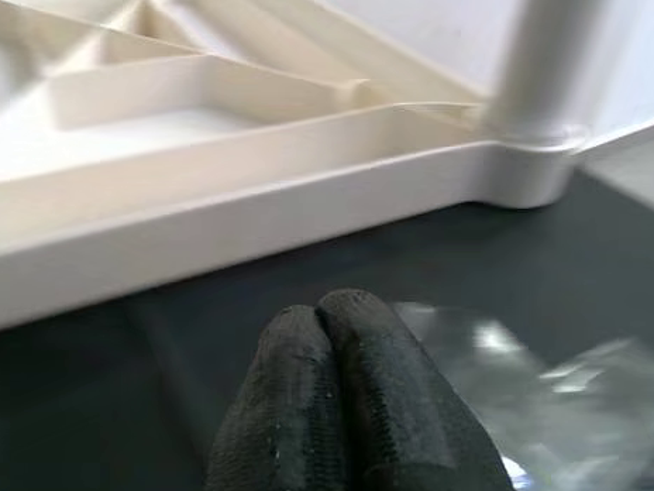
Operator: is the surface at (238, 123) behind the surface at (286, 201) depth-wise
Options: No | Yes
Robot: Yes
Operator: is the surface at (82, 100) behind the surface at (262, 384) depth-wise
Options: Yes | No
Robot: Yes
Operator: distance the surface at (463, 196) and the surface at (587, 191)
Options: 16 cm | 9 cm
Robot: 9 cm
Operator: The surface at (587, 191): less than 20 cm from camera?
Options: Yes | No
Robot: No
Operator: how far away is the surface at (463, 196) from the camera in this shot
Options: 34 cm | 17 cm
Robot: 34 cm
